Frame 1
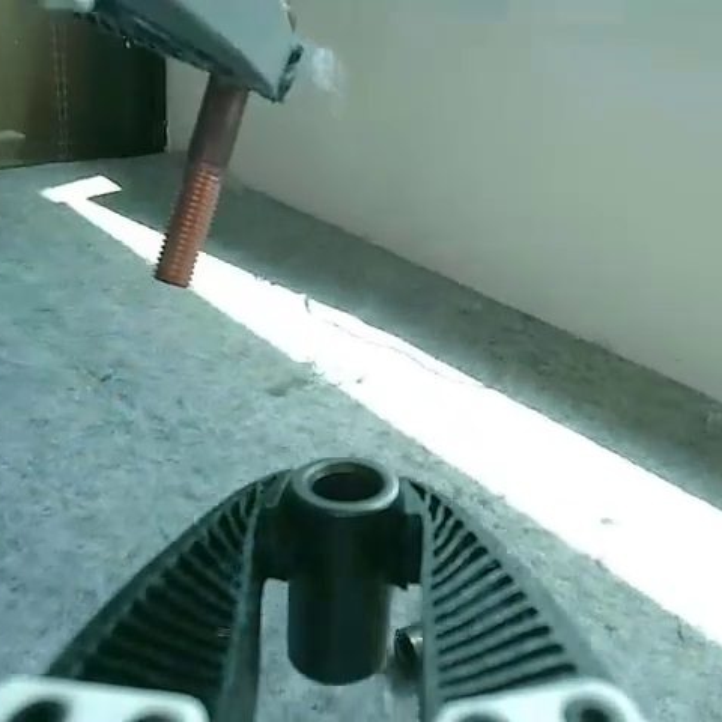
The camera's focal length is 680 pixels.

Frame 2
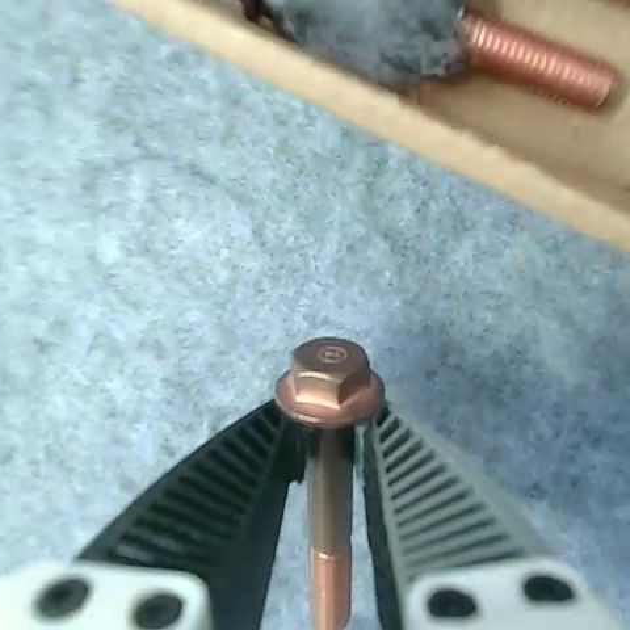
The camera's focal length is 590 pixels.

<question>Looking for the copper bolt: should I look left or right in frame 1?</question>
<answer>left</answer>
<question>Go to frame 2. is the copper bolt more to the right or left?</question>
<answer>right</answer>
